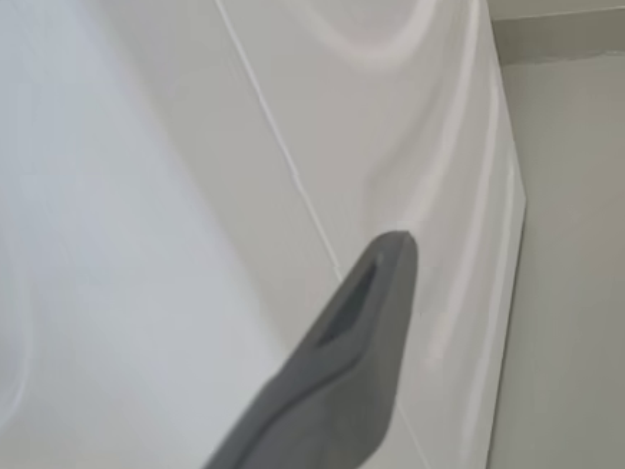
**Along the viewing direction, how far away is the spot at pixel (x=361, y=38)?**
0.356 m

**checking depth order, the spot at pixel (x=232, y=78) or the spot at pixel (x=416, y=225) nearer the camera?**
the spot at pixel (x=232, y=78)

**The spot at pixel (x=552, y=451) and the spot at pixel (x=496, y=96): which one is nearer to the camera?**
the spot at pixel (x=552, y=451)

**Does the spot at pixel (x=131, y=334) fall at a range of less than 0.6 m from the camera?**
yes

**what depth is the spot at pixel (x=321, y=468) at**
0.077 m

